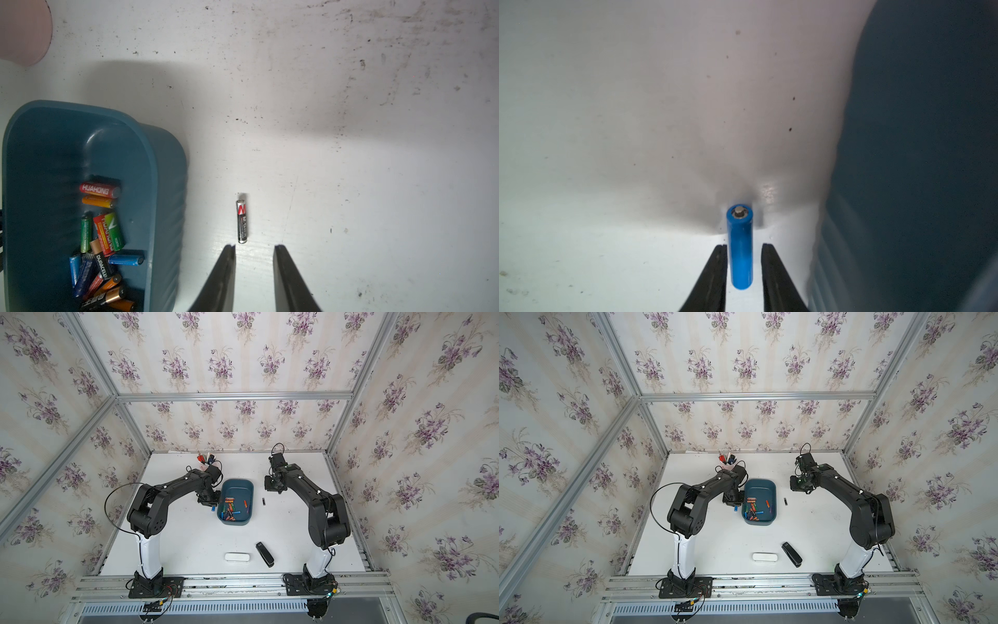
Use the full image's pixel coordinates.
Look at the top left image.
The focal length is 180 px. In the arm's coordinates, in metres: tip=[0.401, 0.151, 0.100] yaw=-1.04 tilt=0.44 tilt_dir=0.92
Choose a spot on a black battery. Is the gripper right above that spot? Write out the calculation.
Black battery: at (242, 221)
Spot straight below the gripper: (265, 201)
Gap right in the picture: about -0.024 m
Gap up in the picture: about -0.019 m
Picture right, in the arm's axes = (cos(yaw), sin(yaw)) = (cos(-1.04), sin(-1.04)) = (0.506, -0.862)
Picture up, in the arm's axes = (-sin(yaw), cos(yaw)) = (0.862, 0.506)
Move = gap right * picture right + gap up * picture up = -0.024 * (0.506, -0.862) + (-0.019) * (0.862, 0.506) = (-0.029, 0.011) m
Goal = tip + move = (0.401, 0.151) + (-0.029, 0.011) = (0.372, 0.162) m
Distance to move = sqrt((-0.029)^2 + 0.011^2) = 0.031 m
Lined up (within 0.02 m)? 0.031 >= 0.02, so no
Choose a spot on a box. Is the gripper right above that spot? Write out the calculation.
Box: at (162, 188)
Spot straight below the gripper: (265, 201)
Gap right in the picture: about -0.079 m
Gap up in the picture: about 0.022 m
Picture right, in the arm's axes = (cos(yaw), sin(yaw)) = (cos(-1.04), sin(-1.04)) = (0.506, -0.862)
Picture up, in the arm's axes = (-sin(yaw), cos(yaw)) = (0.862, 0.506)
Move = gap right * picture right + gap up * picture up = -0.079 * (0.506, -0.862) + 0.022 * (0.862, 0.506) = (-0.021, 0.079) m
Goal = tip + move = (0.401, 0.151) + (-0.021, 0.079) = (0.380, 0.230) m
Distance to move = sqrt((-0.021)^2 + 0.079^2) = 0.082 m
Lined up (within 0.02 m)? 0.082 >= 0.02, so no
